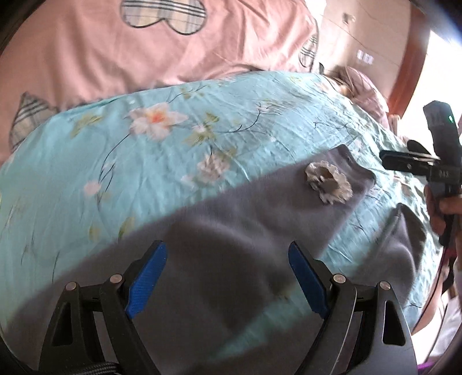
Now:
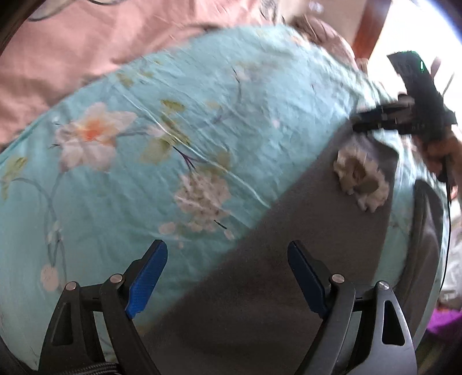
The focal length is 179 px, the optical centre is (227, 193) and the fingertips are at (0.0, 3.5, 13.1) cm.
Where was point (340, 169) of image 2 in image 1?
[310, 172]
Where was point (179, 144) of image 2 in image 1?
[209, 139]
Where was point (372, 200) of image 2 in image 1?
[332, 196]
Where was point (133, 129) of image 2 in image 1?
[184, 124]
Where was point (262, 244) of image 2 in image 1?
[239, 197]
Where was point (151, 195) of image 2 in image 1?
[184, 160]
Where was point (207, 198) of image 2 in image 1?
[216, 168]
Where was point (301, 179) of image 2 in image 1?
[277, 172]
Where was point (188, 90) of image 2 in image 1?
[224, 110]
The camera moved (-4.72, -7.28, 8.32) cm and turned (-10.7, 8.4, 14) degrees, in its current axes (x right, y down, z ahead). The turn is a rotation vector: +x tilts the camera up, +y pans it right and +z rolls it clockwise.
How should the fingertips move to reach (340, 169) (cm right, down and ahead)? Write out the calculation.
Same point in image 1: (310, 172)
Lens distortion: too large to triangulate
Estimated depth: about 15.3 cm
Right of the camera: about 11.4 cm
Down from the camera: about -2.4 cm
Offset = (right, down, depth) - fingertips = (11.4, -2.4, 15.3) - (0.0, 3.5, 13.1) = (11.4, -5.9, 2.2) cm
If I closed now, would that point be between the fingertips? no
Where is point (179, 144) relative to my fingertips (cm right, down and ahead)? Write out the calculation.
Same point in image 1: (209, 139)
Lens distortion: small
Without the rotation = (209, 139) rotated by (10.7, -8.4, -14) degrees = (161, 108)
Shift in y = 108 - 144 = -36 px
Pixels from centre = 108 - 193 = -85 px
Depth = (focal length * move down - pixels from centre * move ahead) / shift = (179 * (-7.28) - (-85) * 8.32) / (-36) = (-1303.12 - (-707.2)) / (-36) = -595.92 / (-36) = 16.6 cm
Right of the camera: about -4.6 cm
Down from the camera: about -4.7 cm
Offset = (right, down, depth) - fingertips = (-4.6, -4.7, 16.6) - (0.0, 3.5, 13.1) = (-4.6, -8.2, 3.5) cm
If I closed now, would that point be between the fingertips? no
